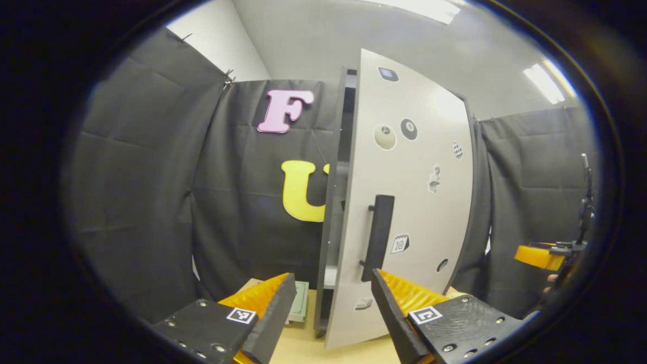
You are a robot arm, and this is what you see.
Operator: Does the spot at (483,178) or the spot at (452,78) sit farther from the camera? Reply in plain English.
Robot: Measured from the camera, the farther of the spot at (483,178) and the spot at (452,78) is the spot at (452,78).
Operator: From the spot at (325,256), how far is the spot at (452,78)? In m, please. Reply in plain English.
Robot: The spot at (325,256) and the spot at (452,78) sit about 2.642 m from each other.
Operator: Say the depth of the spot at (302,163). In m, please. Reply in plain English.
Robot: The spot at (302,163) has a depth from the camera of 0.852 m.
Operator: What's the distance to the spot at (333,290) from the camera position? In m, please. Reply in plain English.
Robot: In camera coordinates, the spot at (333,290) has a depth of 0.366 m.
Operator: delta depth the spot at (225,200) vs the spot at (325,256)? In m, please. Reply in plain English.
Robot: The spot at (225,200) is farther from the camera than the spot at (325,256) by 0.443 m.
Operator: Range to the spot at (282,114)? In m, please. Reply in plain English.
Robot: From the viewpoint of this photo, the spot at (282,114) is 0.912 m away.
